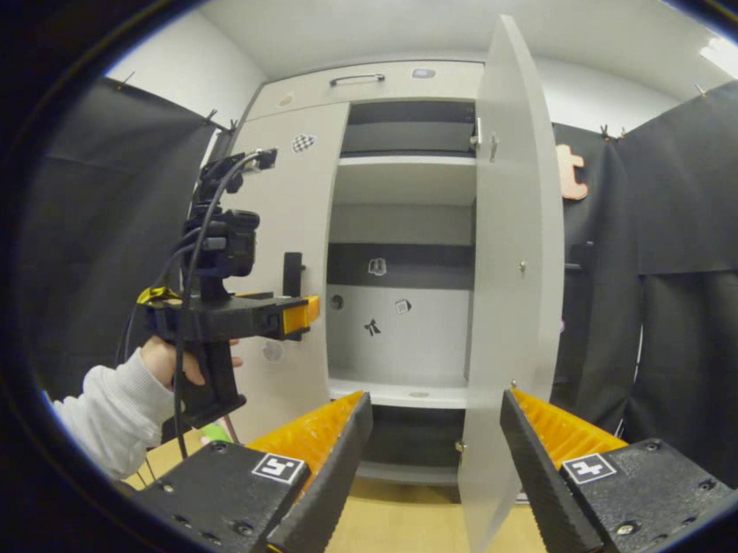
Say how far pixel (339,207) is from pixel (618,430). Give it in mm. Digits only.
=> 1475
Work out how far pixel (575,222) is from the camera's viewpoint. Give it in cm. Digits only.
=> 79.6
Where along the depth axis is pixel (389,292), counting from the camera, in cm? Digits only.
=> 69.8
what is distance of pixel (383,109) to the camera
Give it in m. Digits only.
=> 0.470
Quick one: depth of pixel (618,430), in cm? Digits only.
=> 67.0
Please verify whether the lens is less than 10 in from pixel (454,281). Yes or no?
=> No.
